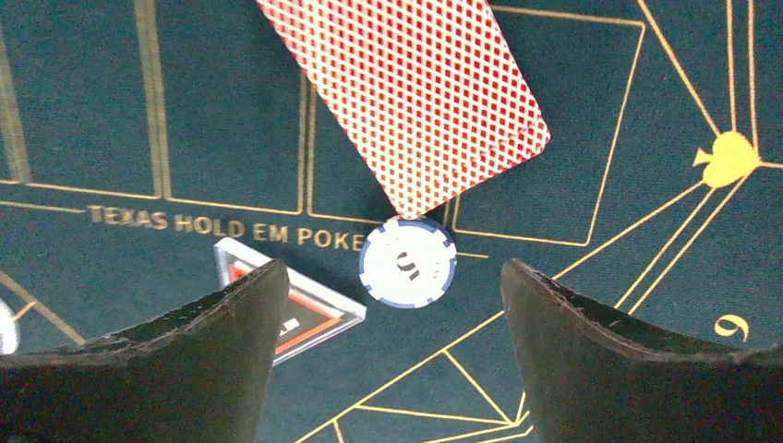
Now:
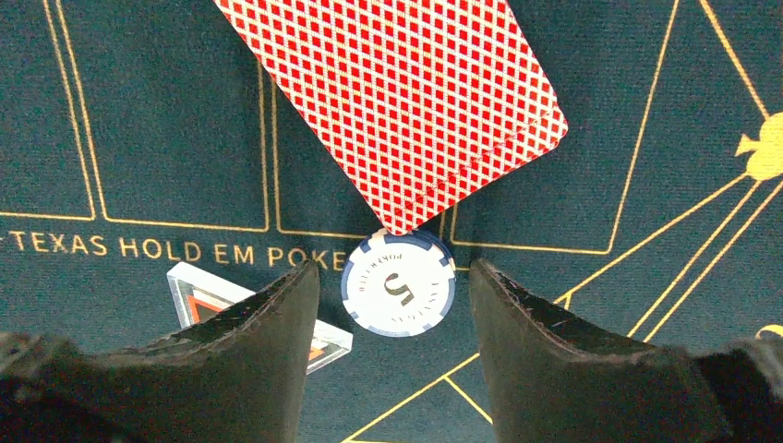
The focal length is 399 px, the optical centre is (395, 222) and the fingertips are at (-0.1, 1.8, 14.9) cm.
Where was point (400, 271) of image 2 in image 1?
[409, 251]
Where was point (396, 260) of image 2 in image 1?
[407, 240]
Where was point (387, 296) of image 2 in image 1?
[397, 271]
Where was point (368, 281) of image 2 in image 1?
[382, 257]
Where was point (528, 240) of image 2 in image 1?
[518, 231]
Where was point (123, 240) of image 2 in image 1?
[180, 217]
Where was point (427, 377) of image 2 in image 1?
[428, 349]
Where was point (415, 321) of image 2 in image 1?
[420, 295]
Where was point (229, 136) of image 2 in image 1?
[274, 134]
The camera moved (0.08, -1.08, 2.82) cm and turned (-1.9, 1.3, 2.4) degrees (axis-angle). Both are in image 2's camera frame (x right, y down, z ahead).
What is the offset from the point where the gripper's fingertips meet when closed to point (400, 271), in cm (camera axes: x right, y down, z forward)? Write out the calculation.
Same point in image 1: (409, 251)
Lens distortion: small
Corrected for the turn = (409, 251) rotated by (1.9, -1.3, -2.4) degrees = (401, 237)
Parallax in y = 237 − 271 = -34 px
Pixels from centre = 237 − 222 = 15 px
Depth = (focal length × move down − pixels from centre × move ahead) ÷ parallax = (399 × (-1.08) − 15 × 2.82) ÷ (-34) = (-430.92 − 42.3) ÷ (-34) = -473.22 ÷ (-34) = 13.9 cm
Right of the camera = (x − centre x) × depth ÷ focal length = (400 − 395) × 13.9 ÷ 399 = 0.2 cm
Down from the camera = (y − centre y) × depth ÷ focal length = (271 − 222) × 13.9 ÷ 399 = 1.7 cm
Offset = (right, down, depth) − fingertips = (0.2, 1.7, 13.9) − (-0.1, 1.8, 14.9) = (0.3, -0.1, -1.0) cm
Would the fingertips close on that exact spot? yes
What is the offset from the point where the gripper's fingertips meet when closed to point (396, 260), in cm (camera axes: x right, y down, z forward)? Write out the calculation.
Same point in image 1: (407, 240)
Lens distortion: small
Corrected for the turn = (407, 240) rotated by (1.9, -1.3, -2.4) degrees = (398, 226)
Parallax in y = 226 − 260 = -34 px
Pixels from centre = 226 − 222 = 4 px
Depth = (focal length × move down − pixels from centre × move ahead) ÷ parallax = (399 × (-1.08) − 4 × 2.82) ÷ (-34) = (-430.92 − 11.28) ÷ (-34) = -442.2 ÷ (-34) = 13.0 cm
Right of the camera = (x − centre x) × depth ÷ focal length = (396 − 395) × 13.0 ÷ 399 = 0.0 cm
Down from the camera = (y − centre y) × depth ÷ focal length = (260 − 222) × 13.0 ÷ 399 = 1.2 cm
Offset = (right, down, depth) − fingertips = (0.0, 1.2, 13.0) − (-0.1, 1.8, 14.9) = (0.1, -0.6, -1.9) cm
Would the fingertips close on that exact spot? no
